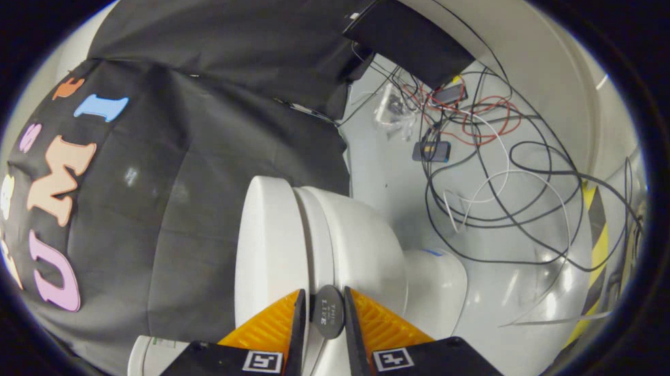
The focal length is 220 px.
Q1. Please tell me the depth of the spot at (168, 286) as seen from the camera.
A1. 46.5 centimeters

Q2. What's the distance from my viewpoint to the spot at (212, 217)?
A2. 65.2 centimeters

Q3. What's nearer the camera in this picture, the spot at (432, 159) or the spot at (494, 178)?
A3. the spot at (494, 178)

